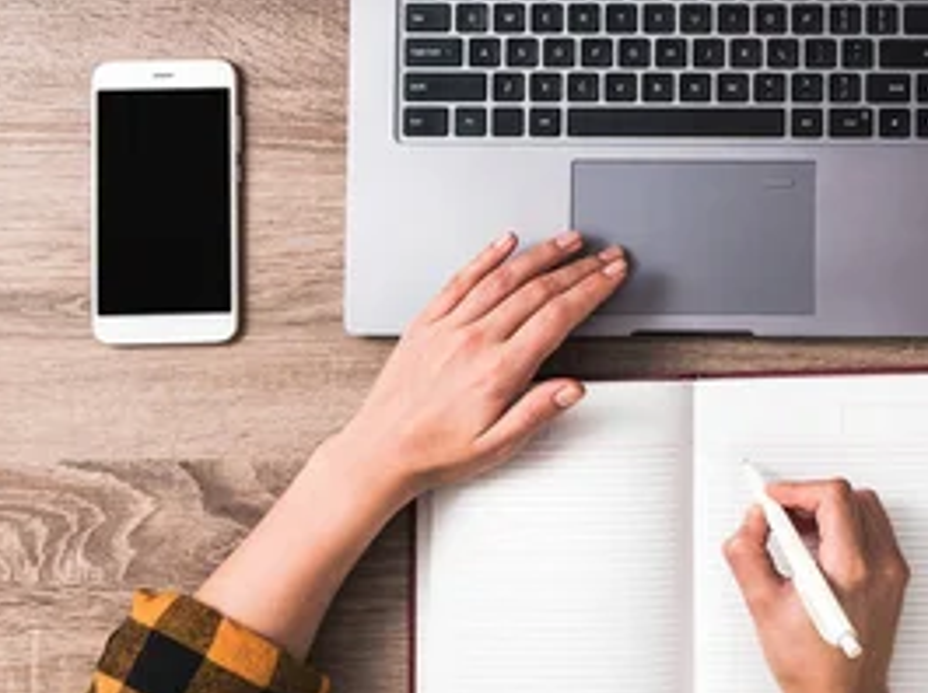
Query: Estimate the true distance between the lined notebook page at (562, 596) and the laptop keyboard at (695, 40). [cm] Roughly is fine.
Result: 29 cm
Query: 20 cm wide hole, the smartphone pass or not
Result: Yes
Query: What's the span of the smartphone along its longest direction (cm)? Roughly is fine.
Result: 15 cm
